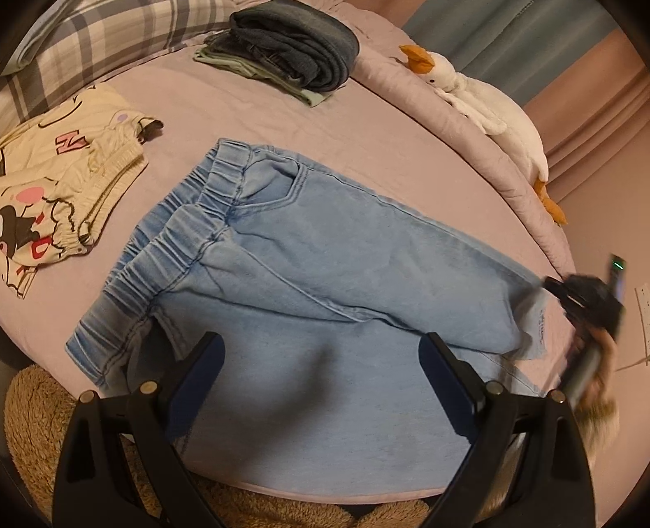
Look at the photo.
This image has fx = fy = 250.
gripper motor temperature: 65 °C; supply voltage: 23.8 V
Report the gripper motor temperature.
65 °C

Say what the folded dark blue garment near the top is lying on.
A folded green garment

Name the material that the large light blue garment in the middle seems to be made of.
Denim

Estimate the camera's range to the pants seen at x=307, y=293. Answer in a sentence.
As far as I can tell, the pants seen at x=307, y=293 are 18 centimetres from the camera.

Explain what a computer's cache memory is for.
It keeps frequently used data close to the processor so that it can be read faster.

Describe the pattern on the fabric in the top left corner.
Plaid, with grey lines on white

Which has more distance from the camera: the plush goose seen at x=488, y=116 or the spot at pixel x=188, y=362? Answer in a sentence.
Depth comparison of the spot at pixel x=188, y=362 and the plush goose seen at x=488, y=116: the farther is the plush goose seen at x=488, y=116.

